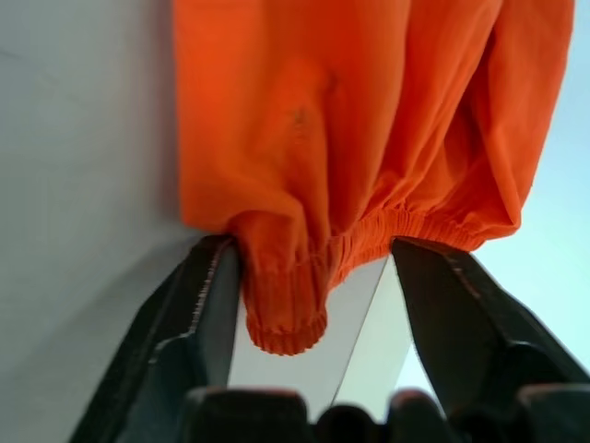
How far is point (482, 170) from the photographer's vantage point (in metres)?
0.15

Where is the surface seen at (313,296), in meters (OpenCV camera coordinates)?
(0.007, 0.021, 0.103)

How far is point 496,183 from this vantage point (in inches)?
5.94

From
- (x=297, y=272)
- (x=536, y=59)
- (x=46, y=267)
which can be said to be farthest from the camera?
(x=536, y=59)

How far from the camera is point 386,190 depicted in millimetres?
120

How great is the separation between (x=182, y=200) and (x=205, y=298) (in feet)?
0.09

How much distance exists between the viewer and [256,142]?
0.271 ft

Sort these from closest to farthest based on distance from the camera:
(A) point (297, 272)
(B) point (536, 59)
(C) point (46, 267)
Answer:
(C) point (46, 267) < (A) point (297, 272) < (B) point (536, 59)

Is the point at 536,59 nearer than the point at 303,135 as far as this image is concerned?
No

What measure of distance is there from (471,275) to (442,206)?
3.75 inches

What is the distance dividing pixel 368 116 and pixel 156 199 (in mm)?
54

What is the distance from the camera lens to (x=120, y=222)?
0.08 m

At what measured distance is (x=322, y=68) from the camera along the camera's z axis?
3.28 inches

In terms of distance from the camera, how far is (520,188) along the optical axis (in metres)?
0.16

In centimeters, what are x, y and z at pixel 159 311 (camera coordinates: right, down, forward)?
(-2.3, 1.6, 6.5)

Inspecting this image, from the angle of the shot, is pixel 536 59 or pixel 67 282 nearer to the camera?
pixel 67 282

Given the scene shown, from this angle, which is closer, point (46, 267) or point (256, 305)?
point (46, 267)

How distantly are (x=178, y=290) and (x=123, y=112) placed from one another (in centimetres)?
3.7

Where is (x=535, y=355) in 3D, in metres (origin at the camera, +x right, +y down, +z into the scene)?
(0.041, 0.023, 0.060)

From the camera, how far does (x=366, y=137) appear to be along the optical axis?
0.09 m

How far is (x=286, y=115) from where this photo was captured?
0.273 feet
